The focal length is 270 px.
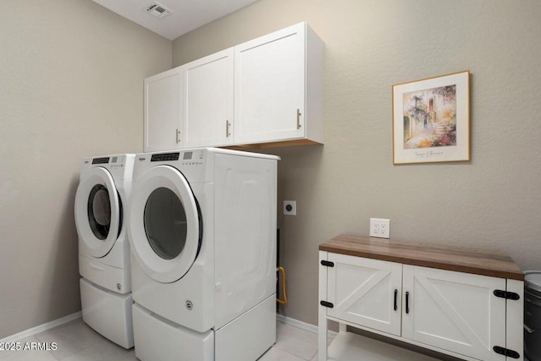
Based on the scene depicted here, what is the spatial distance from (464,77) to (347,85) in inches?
27.3

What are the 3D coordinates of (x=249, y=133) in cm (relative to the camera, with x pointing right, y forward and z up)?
(-16, 204, 35)

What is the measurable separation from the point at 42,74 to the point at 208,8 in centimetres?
147

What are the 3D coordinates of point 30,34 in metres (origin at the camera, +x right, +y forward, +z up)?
(-1.82, 2.06, 1.10)

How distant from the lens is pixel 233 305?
1572 mm

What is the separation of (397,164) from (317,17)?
127 centimetres

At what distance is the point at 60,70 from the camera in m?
2.23

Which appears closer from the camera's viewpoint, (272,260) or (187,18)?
(272,260)

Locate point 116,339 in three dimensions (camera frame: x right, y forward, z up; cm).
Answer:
(-106, 188, -109)

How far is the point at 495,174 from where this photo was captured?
4.99 feet

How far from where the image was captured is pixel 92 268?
204 cm

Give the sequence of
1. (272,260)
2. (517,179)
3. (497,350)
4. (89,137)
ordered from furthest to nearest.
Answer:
(89,137) > (272,260) > (517,179) > (497,350)

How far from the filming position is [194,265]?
1397 millimetres

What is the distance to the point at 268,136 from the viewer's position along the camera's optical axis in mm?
1943

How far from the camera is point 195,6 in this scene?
8.03 feet

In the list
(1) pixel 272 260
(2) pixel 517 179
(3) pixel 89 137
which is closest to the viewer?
(2) pixel 517 179

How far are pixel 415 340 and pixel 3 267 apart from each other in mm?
2698

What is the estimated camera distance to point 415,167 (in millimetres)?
1741

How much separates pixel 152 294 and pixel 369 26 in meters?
2.24

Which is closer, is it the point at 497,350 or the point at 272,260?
the point at 497,350

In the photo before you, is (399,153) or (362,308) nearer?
(362,308)

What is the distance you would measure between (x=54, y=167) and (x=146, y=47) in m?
1.49

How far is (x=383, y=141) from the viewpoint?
1.84m
